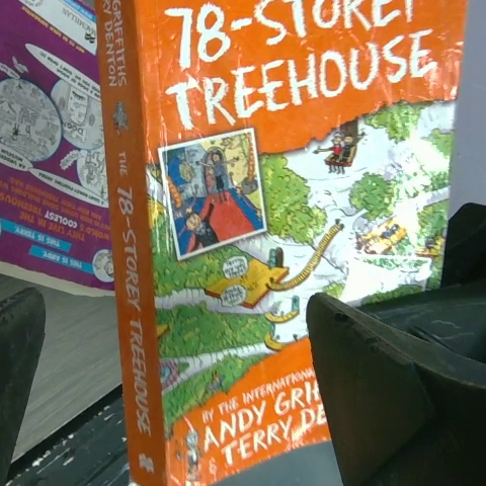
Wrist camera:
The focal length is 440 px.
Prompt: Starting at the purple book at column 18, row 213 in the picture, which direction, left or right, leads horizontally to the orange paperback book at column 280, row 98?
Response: right

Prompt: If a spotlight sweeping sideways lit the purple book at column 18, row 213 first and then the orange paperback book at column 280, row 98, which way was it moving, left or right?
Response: right

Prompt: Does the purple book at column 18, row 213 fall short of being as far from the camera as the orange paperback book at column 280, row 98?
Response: no

